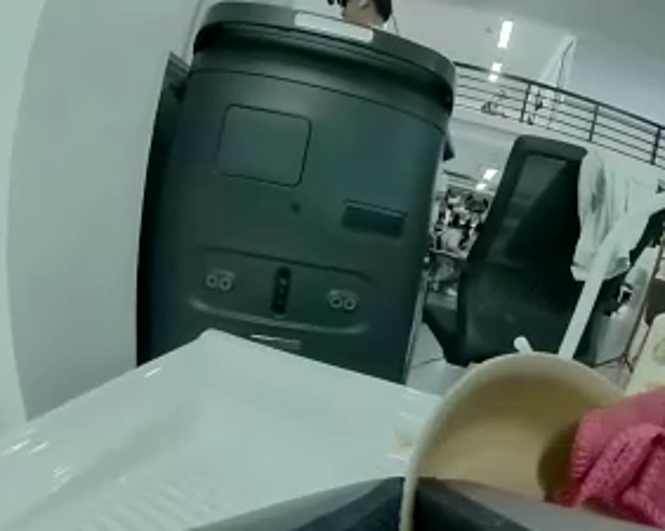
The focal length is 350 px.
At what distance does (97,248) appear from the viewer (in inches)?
21.73

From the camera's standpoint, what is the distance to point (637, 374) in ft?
0.981

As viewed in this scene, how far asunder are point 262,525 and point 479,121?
6.263 meters

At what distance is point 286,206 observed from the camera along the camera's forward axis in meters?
0.658

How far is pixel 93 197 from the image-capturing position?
20.60 inches

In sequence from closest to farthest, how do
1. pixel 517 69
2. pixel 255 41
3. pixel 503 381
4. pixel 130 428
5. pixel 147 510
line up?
pixel 503 381 < pixel 147 510 < pixel 130 428 < pixel 255 41 < pixel 517 69

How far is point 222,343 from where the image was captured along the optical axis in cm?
51.8

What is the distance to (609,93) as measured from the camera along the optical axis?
476.4 centimetres

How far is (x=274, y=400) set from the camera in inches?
17.05

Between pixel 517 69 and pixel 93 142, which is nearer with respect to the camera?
pixel 93 142

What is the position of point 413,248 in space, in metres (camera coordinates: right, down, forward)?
(0.162, -0.035, 0.710)

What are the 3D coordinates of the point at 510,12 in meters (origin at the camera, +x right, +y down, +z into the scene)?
(2.624, -4.155, 4.724)

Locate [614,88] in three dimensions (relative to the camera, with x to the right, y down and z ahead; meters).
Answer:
(4.613, -3.232, 4.700)

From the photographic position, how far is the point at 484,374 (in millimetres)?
114

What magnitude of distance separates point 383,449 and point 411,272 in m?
0.417

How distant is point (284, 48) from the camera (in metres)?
0.607

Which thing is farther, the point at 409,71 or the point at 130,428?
the point at 409,71

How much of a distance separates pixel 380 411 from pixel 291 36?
612mm

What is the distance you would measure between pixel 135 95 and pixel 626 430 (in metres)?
0.708

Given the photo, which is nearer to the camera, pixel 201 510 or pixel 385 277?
pixel 201 510

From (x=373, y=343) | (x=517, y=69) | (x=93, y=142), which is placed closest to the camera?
(x=93, y=142)

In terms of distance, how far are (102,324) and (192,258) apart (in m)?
0.198

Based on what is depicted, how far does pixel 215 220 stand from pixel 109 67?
306mm
